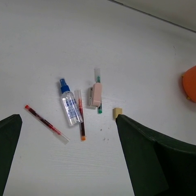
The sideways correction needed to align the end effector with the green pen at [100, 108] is 79 millimetres to the right.
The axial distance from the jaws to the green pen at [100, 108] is 190 millimetres.
